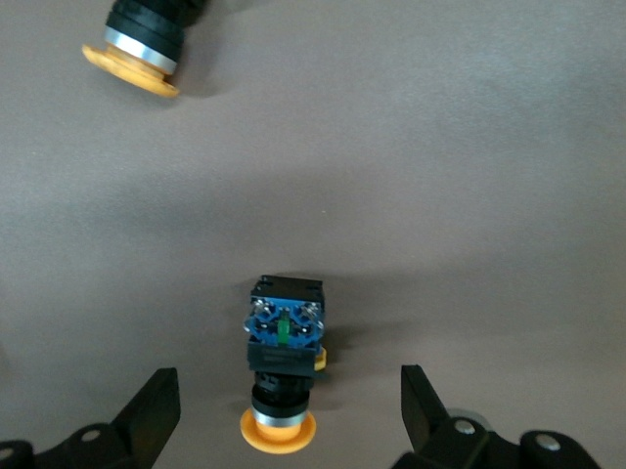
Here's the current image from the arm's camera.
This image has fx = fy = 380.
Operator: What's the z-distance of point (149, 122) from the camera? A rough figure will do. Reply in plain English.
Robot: Looks like 18 centimeters.
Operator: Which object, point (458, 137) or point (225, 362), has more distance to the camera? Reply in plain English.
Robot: Point (225, 362) is deeper.
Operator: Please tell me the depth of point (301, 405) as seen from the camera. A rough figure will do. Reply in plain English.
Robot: 18 centimeters or so.
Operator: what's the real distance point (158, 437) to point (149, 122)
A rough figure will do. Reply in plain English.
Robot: It comes to 14 centimeters.
